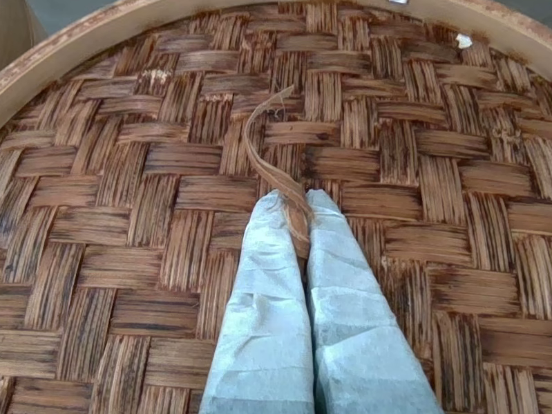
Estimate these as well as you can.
Camera distance of the surface at (23,412), in centimeters? Leave out the unit.
12.0
depth from camera for the lid @ (436,173)
(in centimeters) Leave out the unit.
15.2
Give me the range from the camera to the thin bamboo handle strip @ (287,186). (in centimeters) Leave out the unit.
13.0
If I drew a straight line from the lid @ (436,173) to the surface at (101,72), how long would it be, in centimeters? Leave out the unit.
13.3
